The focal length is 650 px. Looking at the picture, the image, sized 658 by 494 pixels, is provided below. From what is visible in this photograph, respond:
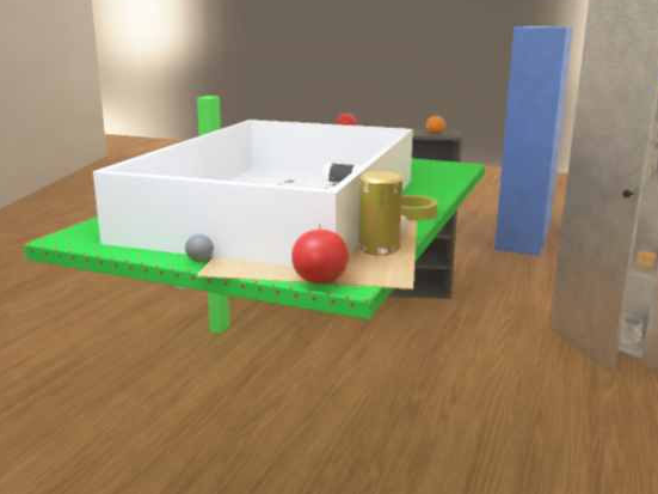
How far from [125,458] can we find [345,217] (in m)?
1.207

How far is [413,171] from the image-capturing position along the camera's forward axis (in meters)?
1.609

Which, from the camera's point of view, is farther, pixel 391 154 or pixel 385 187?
pixel 391 154

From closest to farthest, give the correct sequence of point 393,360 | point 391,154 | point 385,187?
1. point 385,187
2. point 391,154
3. point 393,360

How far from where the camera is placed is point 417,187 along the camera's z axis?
146.0 cm

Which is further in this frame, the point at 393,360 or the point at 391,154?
the point at 393,360

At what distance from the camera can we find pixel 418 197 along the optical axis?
128.0cm

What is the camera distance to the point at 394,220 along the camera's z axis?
101.5 centimetres

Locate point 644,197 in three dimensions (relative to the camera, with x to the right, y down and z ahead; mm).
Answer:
(1158, -180, 2376)

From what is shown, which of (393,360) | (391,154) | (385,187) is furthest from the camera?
(393,360)

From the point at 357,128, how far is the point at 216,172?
0.336m

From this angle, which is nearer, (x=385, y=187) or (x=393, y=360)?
(x=385, y=187)

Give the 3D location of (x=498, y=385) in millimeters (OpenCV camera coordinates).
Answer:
(570, 465, 2198)

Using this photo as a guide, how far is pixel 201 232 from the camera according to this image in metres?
1.013

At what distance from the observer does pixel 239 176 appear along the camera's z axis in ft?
5.009

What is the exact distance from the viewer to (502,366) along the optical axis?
7.606 ft

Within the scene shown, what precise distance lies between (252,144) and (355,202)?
618mm

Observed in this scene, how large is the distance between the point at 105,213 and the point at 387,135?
0.678 meters

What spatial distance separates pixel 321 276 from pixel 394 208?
19.1cm

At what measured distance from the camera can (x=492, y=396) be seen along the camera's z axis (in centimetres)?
213.5

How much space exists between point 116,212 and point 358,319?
67.90 inches

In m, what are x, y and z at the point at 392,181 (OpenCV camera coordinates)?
(0.097, -0.100, 0.993)

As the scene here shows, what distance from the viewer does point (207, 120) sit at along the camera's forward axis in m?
2.281
